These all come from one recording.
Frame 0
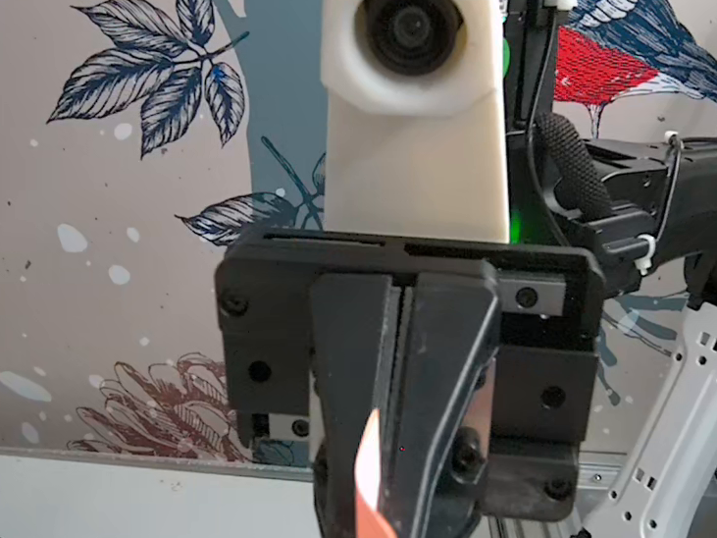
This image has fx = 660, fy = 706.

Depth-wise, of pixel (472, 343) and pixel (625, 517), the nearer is pixel (472, 343).
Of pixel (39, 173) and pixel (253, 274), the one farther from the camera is pixel (39, 173).
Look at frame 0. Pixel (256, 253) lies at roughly 7 inches from the camera.
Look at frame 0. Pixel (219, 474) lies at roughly 31 inches from the camera.
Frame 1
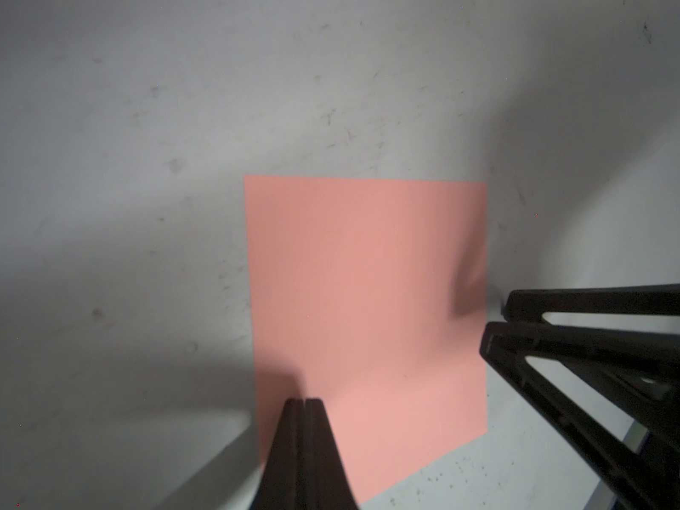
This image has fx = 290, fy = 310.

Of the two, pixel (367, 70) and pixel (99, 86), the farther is pixel (367, 70).
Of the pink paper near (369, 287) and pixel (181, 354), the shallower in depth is pixel (181, 354).
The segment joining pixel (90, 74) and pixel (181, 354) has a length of 3 inches.
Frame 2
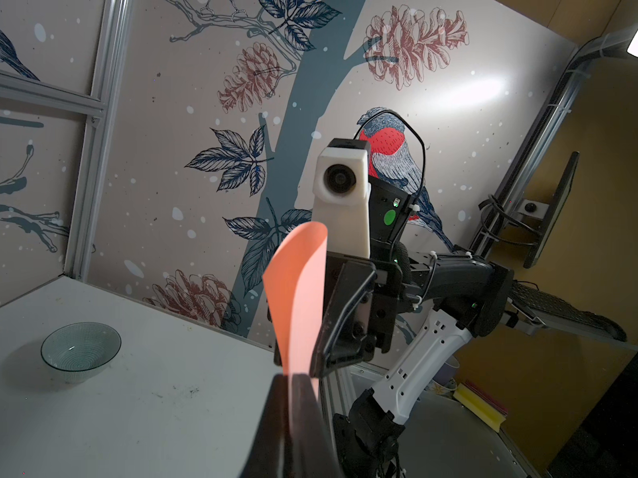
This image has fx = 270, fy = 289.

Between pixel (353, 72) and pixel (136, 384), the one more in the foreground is pixel (136, 384).
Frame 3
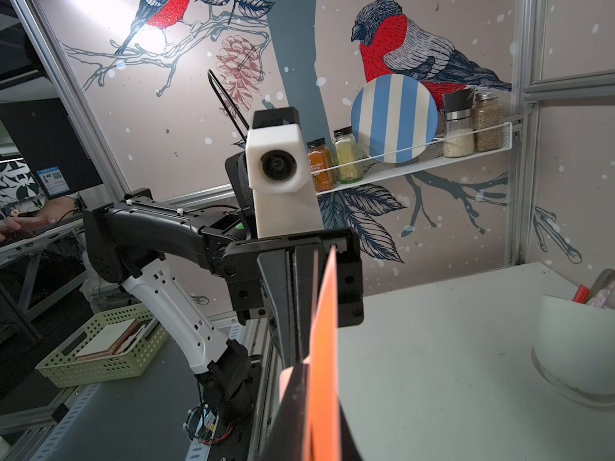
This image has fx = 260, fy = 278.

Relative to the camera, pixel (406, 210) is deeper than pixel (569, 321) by 14 inches.
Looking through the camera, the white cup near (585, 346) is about 14 inches away.
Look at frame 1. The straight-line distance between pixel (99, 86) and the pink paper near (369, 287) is 4 inches.
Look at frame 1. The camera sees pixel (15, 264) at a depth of 2 inches.
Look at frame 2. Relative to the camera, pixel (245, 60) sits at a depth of 24 inches.
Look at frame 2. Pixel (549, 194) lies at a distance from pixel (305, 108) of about 28 inches.
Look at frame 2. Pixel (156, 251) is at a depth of 28 inches.
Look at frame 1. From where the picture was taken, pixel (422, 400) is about 5 inches away.
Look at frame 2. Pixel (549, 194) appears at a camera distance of 32 inches.
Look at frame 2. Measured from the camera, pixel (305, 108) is 26 inches away.
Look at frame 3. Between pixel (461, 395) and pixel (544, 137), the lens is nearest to pixel (461, 395).
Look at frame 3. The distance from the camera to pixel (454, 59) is 23 inches.
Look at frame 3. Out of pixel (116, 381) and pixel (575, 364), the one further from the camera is pixel (116, 381).
